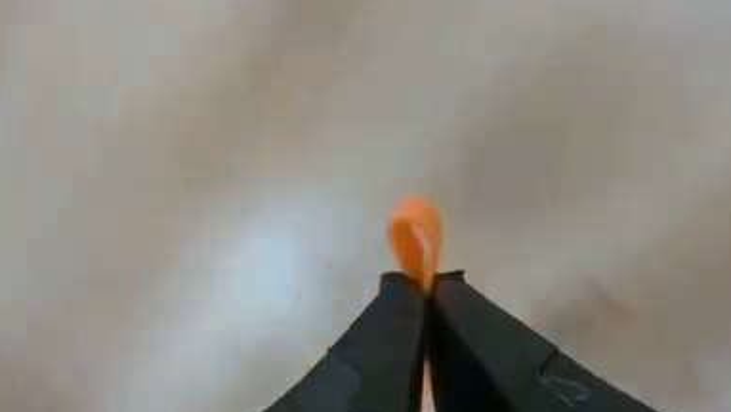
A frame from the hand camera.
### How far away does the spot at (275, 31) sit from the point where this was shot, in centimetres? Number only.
12.4

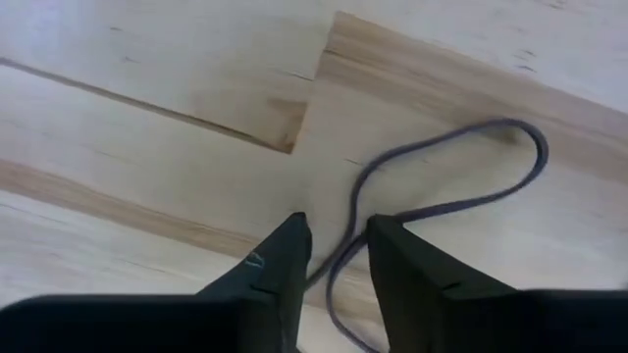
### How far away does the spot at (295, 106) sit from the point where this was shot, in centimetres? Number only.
9.6

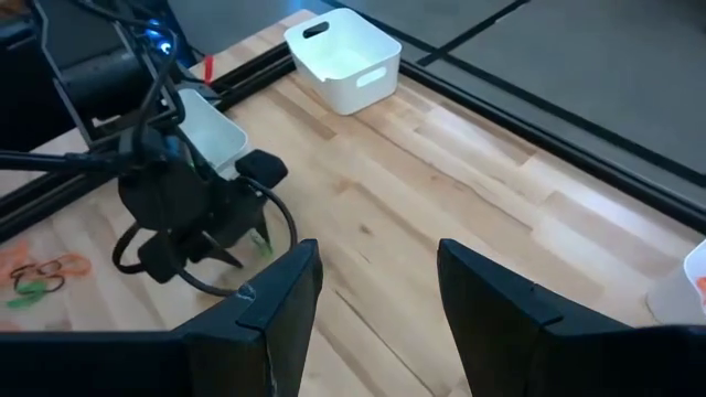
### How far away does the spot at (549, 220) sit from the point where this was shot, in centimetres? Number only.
45.5

